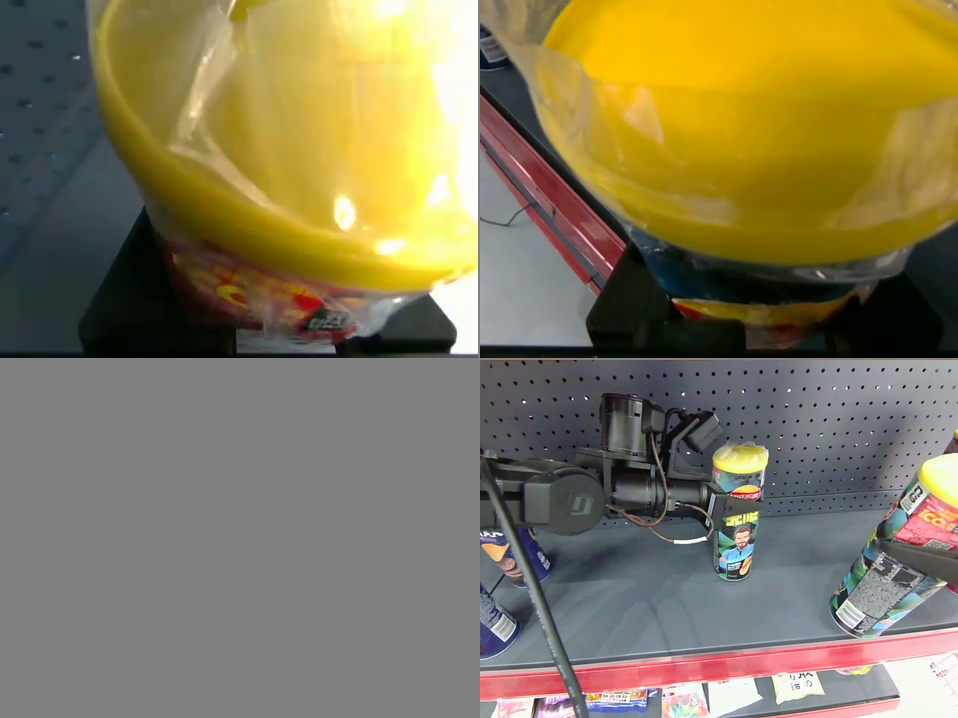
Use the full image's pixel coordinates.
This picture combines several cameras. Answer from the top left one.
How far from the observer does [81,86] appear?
25.1 cm

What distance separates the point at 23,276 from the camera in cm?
22.3

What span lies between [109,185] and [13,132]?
89 mm

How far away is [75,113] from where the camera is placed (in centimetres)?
25.5

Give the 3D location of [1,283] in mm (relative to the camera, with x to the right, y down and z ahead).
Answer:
(-167, 74, 219)

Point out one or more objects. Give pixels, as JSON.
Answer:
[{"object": "yellow lid", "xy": [303, 149]}]

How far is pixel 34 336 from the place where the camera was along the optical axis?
0.204 metres

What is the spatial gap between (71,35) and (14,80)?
57 mm

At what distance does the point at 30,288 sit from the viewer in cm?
21.9

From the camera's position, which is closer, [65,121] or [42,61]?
[42,61]

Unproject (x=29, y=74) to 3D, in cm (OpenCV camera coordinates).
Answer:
(-12.9, -6.4, 19.4)

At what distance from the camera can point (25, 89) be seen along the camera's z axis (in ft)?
0.641

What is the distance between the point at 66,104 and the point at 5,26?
0.077 meters

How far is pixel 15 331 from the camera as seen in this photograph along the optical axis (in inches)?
8.01

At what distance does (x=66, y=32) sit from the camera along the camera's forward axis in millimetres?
215

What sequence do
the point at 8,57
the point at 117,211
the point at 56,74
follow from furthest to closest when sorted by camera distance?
the point at 117,211 → the point at 56,74 → the point at 8,57

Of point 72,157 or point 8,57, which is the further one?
point 72,157
